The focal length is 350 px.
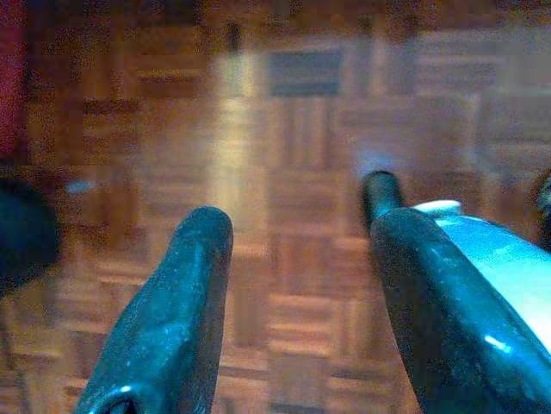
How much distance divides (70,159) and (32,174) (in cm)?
11.1

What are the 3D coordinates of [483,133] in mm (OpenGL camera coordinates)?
(356, 128, -594)

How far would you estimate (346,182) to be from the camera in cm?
63.5

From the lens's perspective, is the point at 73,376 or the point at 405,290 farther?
the point at 73,376

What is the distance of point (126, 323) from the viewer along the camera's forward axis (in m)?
0.057

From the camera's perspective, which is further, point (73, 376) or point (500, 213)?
point (73, 376)

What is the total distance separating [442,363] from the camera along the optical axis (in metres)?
0.062

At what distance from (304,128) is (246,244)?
25.2cm

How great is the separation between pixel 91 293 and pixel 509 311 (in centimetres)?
88.5

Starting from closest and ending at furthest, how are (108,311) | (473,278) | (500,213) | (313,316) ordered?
(473,278) < (500,213) < (313,316) < (108,311)

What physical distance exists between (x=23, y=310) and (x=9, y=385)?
0.222 metres

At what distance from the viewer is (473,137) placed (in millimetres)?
597

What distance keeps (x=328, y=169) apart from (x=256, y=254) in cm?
21.7

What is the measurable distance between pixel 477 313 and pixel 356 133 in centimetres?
59.6

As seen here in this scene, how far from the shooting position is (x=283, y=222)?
2.182 feet

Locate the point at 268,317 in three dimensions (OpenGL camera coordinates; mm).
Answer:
(-20, -228, -713)

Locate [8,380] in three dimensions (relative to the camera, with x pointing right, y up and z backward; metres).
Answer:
(-0.688, -0.442, -0.875)

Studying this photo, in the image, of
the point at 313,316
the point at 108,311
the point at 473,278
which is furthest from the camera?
the point at 108,311

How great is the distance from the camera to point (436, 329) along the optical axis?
0.064m

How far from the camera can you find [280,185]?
2.140ft

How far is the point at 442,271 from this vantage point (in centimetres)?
6.6

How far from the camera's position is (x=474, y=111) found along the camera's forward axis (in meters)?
0.591
